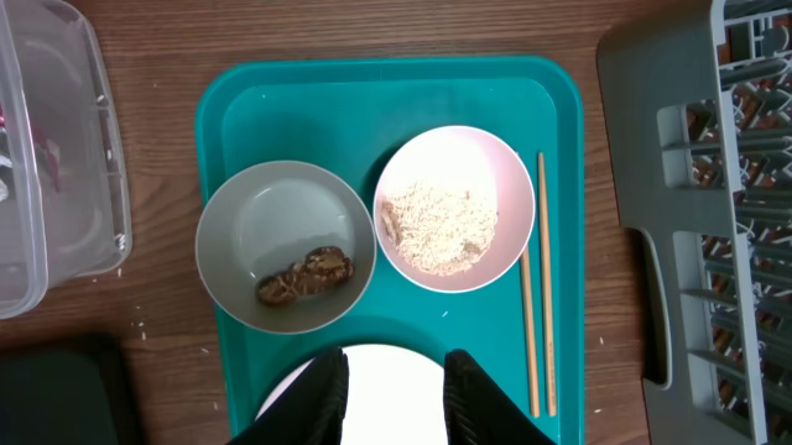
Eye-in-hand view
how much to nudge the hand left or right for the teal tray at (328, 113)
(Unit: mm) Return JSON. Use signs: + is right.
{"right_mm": -53}
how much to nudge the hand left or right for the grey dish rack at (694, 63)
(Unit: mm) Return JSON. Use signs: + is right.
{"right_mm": 198}
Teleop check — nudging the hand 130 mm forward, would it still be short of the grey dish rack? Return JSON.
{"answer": true}
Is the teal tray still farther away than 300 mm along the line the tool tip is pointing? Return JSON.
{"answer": false}
